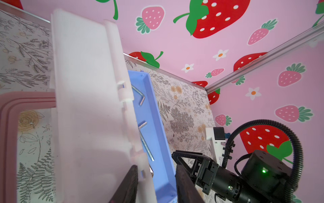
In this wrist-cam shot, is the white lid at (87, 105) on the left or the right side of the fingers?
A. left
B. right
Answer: A
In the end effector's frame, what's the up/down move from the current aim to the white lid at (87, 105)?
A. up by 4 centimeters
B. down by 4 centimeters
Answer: A
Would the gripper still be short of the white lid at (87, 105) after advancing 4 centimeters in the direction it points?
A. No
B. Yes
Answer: A
